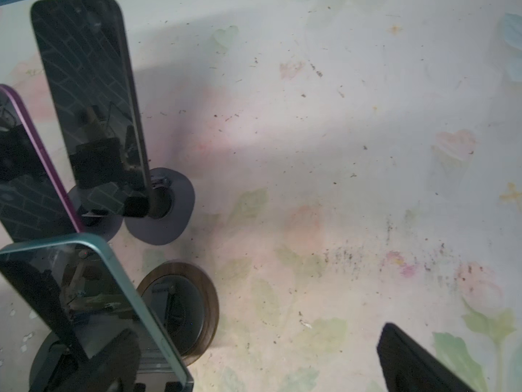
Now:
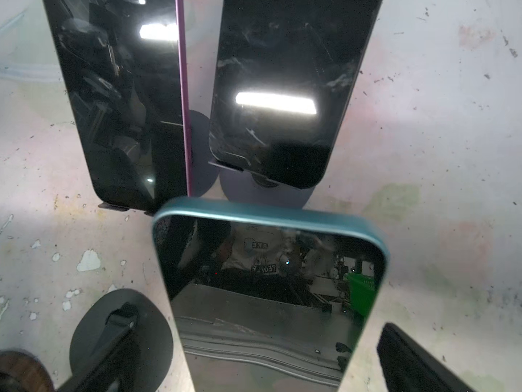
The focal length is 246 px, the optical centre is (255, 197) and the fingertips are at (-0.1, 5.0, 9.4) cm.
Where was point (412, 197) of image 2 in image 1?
[263, 198]
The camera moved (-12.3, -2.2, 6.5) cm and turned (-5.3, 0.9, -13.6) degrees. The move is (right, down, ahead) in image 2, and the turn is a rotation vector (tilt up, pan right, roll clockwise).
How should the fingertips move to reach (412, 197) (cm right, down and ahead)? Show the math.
In image 1: (263, 198)
Lens distortion: small
With the camera's turn undone = (263, 198) rotated by (5.3, -0.9, 13.6) degrees = (261, 177)
Disparity in x = 261 - 412 = -151 px
Pixels from centre = 261 - 255 = 6 px
Depth = (focal length * move right - pixels from centre * move ahead) / disparity = (246 * (-12.3) - 6 * 6.5) / (-151) = (-3025.8 - 39) / (-151) = -3064.8 / (-151) = 20.3 cm
Right of the camera = (x - centre x) * depth / focal length = (412 - 255) * 20.3 / 246 = 13.0 cm
Down from the camera = (y - centre y) * depth / focal length = (197 - 197) * 20.3 / 246 = 0.0 cm
Offset = (right, down, depth) - fingertips = (13.0, 0.0, 20.3) - (-0.1, 5.0, 9.4) = (13.1, -5.0, 10.9) cm
Between the fingers? no
